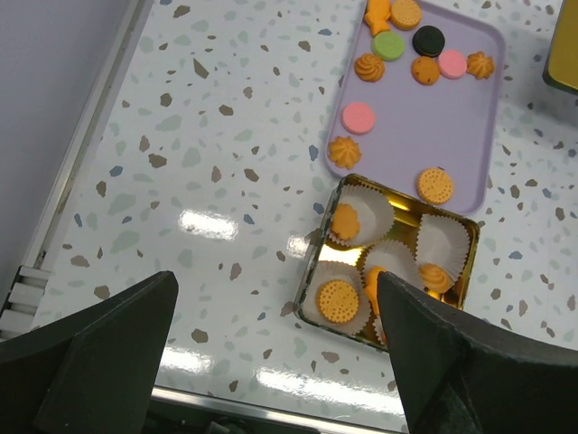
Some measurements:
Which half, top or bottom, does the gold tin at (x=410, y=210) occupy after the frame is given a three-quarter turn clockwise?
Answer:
Top
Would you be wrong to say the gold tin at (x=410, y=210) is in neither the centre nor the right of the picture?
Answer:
Yes
